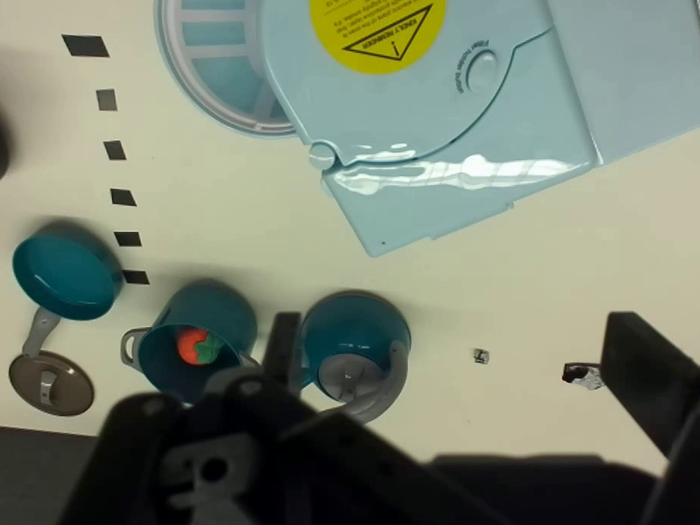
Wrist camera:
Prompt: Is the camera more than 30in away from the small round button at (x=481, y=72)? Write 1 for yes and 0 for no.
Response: 0

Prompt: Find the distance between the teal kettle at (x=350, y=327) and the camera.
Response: 22.5in

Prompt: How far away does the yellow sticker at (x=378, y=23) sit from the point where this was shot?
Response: 10.8in

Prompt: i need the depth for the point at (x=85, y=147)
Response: 21.5in

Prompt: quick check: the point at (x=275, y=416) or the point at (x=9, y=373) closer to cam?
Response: The point at (x=275, y=416)

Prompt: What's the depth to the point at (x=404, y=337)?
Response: 23.8in

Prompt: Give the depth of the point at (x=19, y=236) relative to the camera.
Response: 24.0in

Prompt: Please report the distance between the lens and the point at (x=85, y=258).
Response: 23.8in

